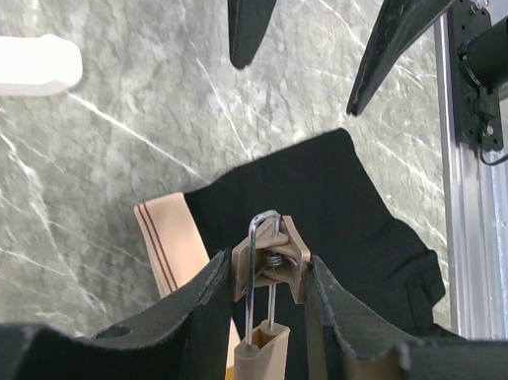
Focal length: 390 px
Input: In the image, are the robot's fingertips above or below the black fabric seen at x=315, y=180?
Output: below
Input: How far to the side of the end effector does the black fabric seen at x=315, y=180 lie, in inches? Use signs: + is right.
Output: 1.1
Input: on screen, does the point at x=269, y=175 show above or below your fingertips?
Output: above
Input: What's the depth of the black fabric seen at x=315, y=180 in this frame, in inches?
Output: 12.9
